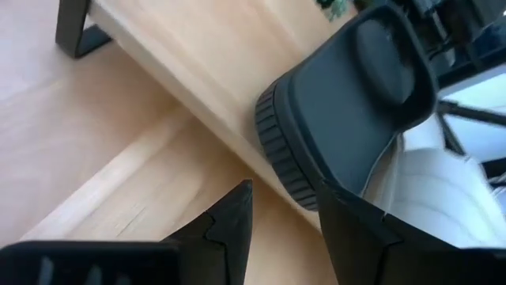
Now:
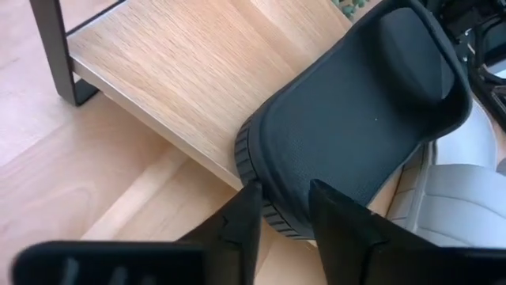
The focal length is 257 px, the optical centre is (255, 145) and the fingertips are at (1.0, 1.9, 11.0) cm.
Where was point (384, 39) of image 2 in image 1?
[359, 45]
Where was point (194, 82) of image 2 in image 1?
[206, 46]
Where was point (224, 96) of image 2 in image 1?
[233, 65]
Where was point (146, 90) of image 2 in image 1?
[162, 43]
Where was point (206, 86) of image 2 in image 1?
[217, 53]
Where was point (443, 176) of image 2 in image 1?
[413, 160]
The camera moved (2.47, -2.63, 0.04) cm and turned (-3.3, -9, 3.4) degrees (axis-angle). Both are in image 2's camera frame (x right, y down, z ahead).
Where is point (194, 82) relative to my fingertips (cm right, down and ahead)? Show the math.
Same point in image 1: (206, 46)
Lens distortion: small
Corrected for the turn = (206, 46) rotated by (3.3, 9, -3.4) degrees = (240, 33)
Disparity in y = 33 − 82 = -49 px
Pixels from centre = 33 − 145 = -112 px
Depth = (focal length × move down − pixels from centre × move ahead) / disparity = (257 × (-2.63) − (-112) × 0.04) / (-49) = (-675.91 − (-4.48)) / (-49) = -671.43 / (-49) = 13.7 cm
Right of the camera = (x − centre x) × depth / focal length = (194 − 255) × 13.7 / 257 = -3.3 cm
Down from the camera = (y − centre y) × depth / focal length = (82 − 145) × 13.7 / 257 = -3.4 cm
Offset = (right, down, depth) − fingertips = (-3.3, -3.4, 13.7) − (1.0, 1.9, 11.0) = (-4.3, -5.3, 2.7) cm
Would closing now pinch that exact spot? no
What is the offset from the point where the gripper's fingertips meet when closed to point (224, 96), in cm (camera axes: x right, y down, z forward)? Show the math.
Same point in image 1: (233, 65)
Lens distortion: small
Corrected for the turn = (233, 65) rotated by (3.3, 9, -3.4) degrees = (268, 49)
Disparity in y = 49 − 96 = -47 px
Pixels from centre = 49 − 145 = -96 px
Depth = (focal length × move down − pixels from centre × move ahead) / disparity = (257 × (-2.63) − (-96) × 0.04) / (-47) = (-675.91 − (-3.84)) / (-47) = -672.07 / (-47) = 14.3 cm
Right of the camera = (x − centre x) × depth / focal length = (224 − 255) × 14.3 / 257 = -1.7 cm
Down from the camera = (y − centre y) × depth / focal length = (96 − 145) × 14.3 / 257 = -2.7 cm
Offset = (right, down, depth) − fingertips = (-1.7, -2.7, 14.3) − (1.0, 1.9, 11.0) = (-2.7, -4.6, 3.3) cm
Would closing now pinch that exact spot? no
